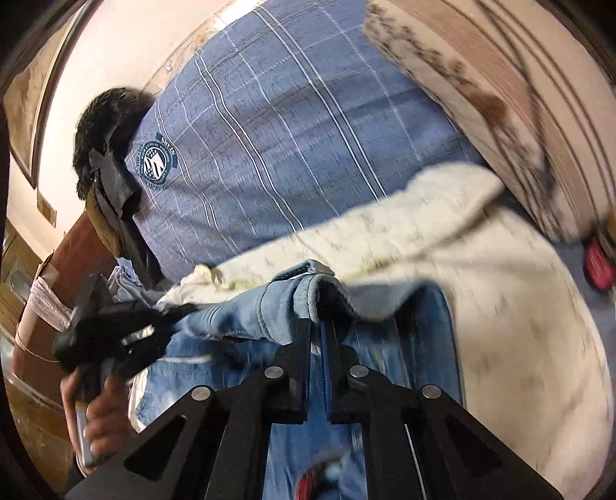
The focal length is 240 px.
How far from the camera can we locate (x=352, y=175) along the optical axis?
1.133 ft

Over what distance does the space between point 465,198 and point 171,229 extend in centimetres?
60.5

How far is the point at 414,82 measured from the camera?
0.777 ft

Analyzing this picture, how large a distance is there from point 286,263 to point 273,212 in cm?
10.7

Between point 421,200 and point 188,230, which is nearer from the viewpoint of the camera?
point 421,200

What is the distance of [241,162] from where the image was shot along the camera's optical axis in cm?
38.3

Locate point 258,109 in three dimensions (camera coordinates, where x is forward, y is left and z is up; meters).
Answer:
(0.319, 0.088, 0.251)

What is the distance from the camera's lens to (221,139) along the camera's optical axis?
36.5 centimetres

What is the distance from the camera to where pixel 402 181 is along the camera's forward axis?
326mm

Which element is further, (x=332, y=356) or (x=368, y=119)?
(x=368, y=119)

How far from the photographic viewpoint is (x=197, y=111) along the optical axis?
1.113 ft

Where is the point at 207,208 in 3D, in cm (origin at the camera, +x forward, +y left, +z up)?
(45.9, 22.2, 11.8)

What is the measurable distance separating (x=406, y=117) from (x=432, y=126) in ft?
0.130

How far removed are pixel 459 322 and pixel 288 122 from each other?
0.353 metres

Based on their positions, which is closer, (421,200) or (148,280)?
(421,200)

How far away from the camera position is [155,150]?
407 millimetres

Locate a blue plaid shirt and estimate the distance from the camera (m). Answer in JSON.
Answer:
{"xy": [289, 135], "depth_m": 0.335}

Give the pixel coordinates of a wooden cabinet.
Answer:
[80,251]

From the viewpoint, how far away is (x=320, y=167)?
0.352 m

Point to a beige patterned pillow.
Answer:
(520, 96)
